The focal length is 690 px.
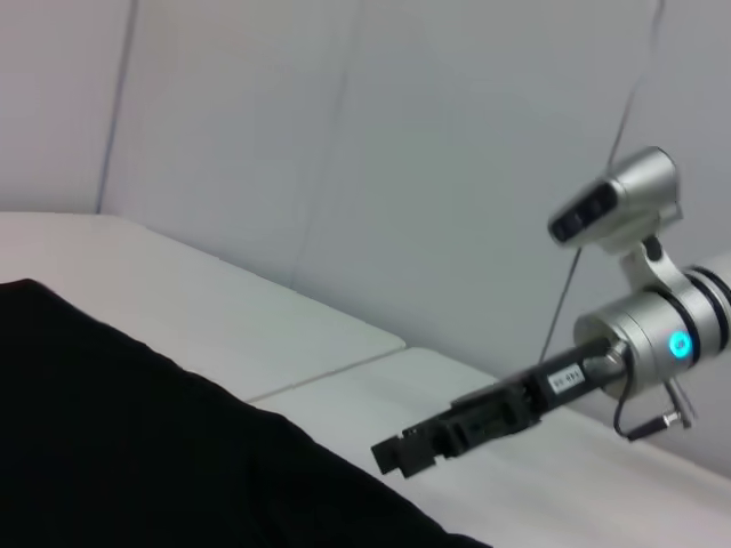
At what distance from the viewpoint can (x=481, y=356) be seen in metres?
0.952

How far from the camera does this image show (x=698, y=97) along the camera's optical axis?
809 mm

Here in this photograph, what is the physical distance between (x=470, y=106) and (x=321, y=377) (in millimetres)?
423

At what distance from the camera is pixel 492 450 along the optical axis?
0.688 metres

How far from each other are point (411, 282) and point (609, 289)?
0.864 feet

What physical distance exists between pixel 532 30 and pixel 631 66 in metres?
0.129

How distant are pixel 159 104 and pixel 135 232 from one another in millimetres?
212

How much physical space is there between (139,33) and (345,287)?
1.745ft

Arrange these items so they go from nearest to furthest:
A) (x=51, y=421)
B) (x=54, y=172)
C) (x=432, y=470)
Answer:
(x=51, y=421), (x=432, y=470), (x=54, y=172)

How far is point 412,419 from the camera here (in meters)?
0.703

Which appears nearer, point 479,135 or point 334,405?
point 334,405

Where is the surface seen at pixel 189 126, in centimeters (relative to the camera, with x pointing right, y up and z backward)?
(-27.0, 24.4, -111.7)

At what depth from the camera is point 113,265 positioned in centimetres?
91.0

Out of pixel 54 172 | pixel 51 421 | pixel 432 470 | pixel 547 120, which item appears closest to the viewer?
pixel 51 421

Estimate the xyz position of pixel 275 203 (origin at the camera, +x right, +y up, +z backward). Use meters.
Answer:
(-0.126, 0.115, -1.069)

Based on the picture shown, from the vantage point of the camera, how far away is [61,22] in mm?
1003

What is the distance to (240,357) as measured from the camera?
0.732m

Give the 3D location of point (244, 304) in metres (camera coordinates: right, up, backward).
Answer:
(-0.149, -0.034, -0.917)

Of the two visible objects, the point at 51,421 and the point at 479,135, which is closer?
the point at 51,421

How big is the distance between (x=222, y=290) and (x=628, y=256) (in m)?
0.567

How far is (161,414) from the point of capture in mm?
549

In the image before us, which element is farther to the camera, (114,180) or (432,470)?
(114,180)

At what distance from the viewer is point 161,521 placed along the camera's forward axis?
424 mm
